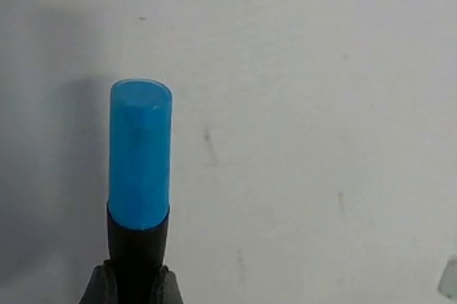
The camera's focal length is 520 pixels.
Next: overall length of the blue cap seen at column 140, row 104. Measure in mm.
Approximately 37mm.
